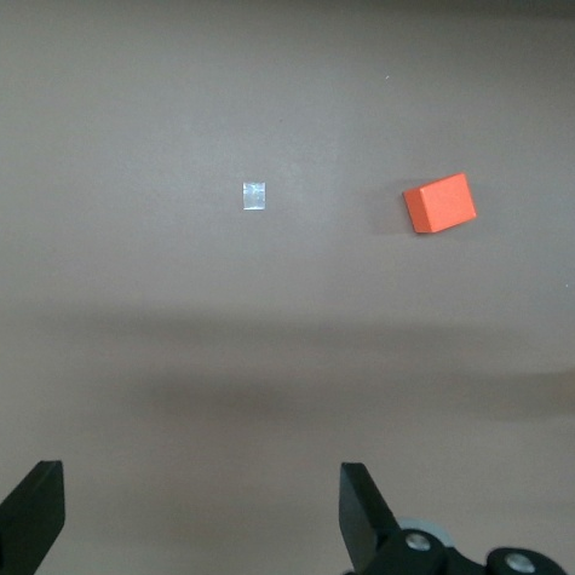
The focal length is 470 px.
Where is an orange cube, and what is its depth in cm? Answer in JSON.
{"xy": [440, 205], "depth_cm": 48.2}
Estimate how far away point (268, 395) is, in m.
0.56
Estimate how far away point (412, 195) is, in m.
0.50
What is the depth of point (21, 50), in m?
0.51
